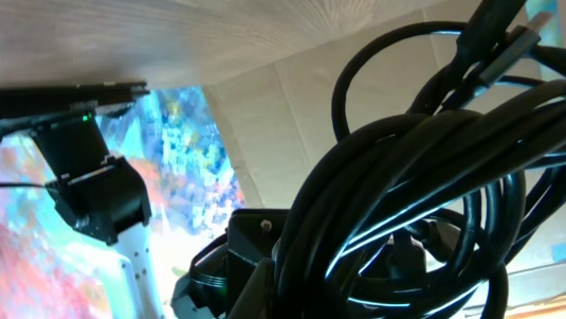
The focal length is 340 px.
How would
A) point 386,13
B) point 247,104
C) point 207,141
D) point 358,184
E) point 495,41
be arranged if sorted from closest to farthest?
1. point 358,184
2. point 495,41
3. point 386,13
4. point 247,104
5. point 207,141

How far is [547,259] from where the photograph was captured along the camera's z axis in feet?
2.94

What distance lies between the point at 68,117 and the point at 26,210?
3.492 ft

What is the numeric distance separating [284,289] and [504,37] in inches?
4.53

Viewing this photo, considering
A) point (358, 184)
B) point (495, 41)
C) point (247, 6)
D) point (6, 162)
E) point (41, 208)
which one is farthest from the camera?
point (41, 208)

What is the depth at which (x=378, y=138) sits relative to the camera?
9.2 centimetres

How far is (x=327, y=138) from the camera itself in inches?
36.39

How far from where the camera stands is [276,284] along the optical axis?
0.282ft

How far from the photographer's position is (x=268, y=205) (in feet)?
3.32

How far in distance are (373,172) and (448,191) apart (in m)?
0.02

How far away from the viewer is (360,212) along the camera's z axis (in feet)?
0.28

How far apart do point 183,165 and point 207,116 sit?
175 mm

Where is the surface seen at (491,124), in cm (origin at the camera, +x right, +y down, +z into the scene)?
(5.5, -0.9, 8.7)

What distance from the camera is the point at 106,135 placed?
1068 millimetres

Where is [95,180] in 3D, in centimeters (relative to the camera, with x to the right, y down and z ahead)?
(-20.9, 2.4, 39.2)

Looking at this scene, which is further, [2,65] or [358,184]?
[2,65]

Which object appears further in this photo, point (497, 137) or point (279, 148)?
point (279, 148)

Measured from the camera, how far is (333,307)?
66mm

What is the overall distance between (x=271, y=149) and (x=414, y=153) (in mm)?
882

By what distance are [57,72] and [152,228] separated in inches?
34.77

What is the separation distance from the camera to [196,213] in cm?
108.8

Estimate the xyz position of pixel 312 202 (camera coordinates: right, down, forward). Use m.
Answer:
(0.008, 0.011, 0.088)

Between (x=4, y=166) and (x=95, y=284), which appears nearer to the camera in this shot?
(x=4, y=166)
